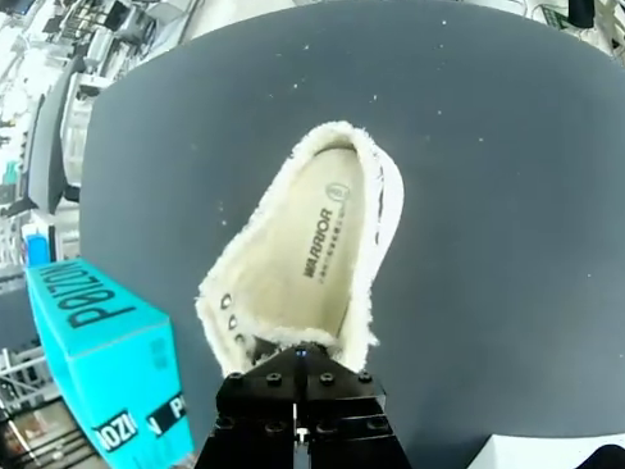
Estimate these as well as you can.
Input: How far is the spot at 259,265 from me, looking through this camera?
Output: 166 millimetres
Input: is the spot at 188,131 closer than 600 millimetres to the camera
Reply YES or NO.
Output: YES
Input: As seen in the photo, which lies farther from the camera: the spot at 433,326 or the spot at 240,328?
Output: the spot at 433,326
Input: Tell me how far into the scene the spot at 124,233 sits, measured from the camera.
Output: 347 millimetres
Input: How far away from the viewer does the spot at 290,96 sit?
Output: 217 millimetres
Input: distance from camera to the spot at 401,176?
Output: 186 millimetres
